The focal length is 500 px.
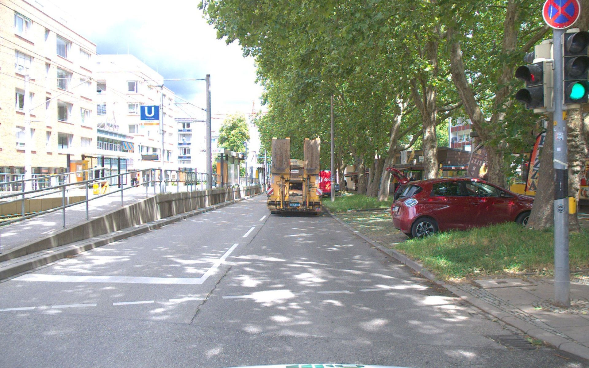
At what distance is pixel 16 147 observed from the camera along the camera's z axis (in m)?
37.3

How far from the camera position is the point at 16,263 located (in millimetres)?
8257

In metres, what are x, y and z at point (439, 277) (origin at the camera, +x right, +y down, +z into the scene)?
(2.28, 1.50, 8.07)

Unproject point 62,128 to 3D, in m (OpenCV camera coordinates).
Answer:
(-21.30, -4.55, 44.60)

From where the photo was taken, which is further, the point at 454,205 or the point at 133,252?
the point at 454,205

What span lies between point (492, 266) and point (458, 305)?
2143mm

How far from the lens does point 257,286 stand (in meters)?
7.52

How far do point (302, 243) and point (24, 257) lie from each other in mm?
6462

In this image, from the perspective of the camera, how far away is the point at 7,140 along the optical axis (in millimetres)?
36144

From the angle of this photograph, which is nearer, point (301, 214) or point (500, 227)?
point (500, 227)

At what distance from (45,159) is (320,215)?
28.4 meters

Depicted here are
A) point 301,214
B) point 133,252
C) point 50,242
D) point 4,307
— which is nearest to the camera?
point 4,307

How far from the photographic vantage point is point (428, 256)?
9201mm

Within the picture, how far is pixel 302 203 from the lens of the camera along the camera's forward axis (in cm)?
2266

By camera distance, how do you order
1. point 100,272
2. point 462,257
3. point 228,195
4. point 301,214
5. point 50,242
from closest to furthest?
point 100,272 < point 462,257 < point 50,242 < point 301,214 < point 228,195

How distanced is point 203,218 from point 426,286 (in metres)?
13.8

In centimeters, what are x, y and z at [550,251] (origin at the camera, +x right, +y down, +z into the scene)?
(432, 115, 852)

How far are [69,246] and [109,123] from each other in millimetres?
60800

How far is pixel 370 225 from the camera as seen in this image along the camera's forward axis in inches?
699

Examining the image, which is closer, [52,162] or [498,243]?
[498,243]

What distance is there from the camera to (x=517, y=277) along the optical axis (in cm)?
781

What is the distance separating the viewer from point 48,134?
42391 millimetres

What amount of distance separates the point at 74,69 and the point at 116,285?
45.3 meters
